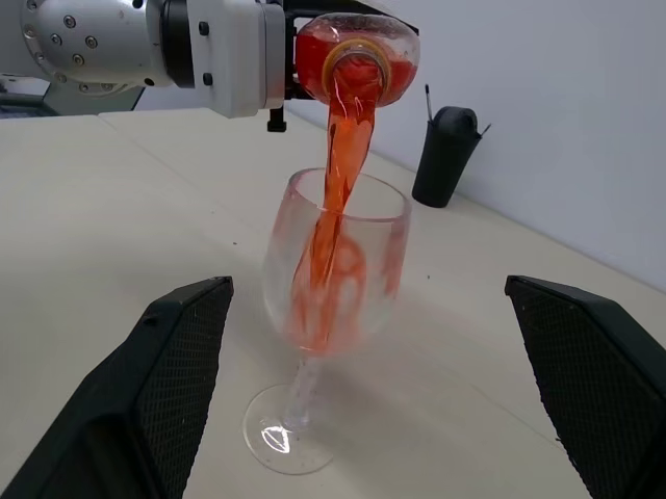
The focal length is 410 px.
closer to camera: the tall black cup near <450, 153> or the red-orange drink near <339, 176>?
The red-orange drink.
What is the true 3D distance from the red-orange drink near <339, 176> to the point at <348, 27> in cm?
6.6 centimetres.
Q: distance between the point at <86, 303> and the tall black cup near <450, 153> in cm?
46.2 centimetres.
i need the depth for the point at <258, 440>
(in cm)
26.3 centimetres.
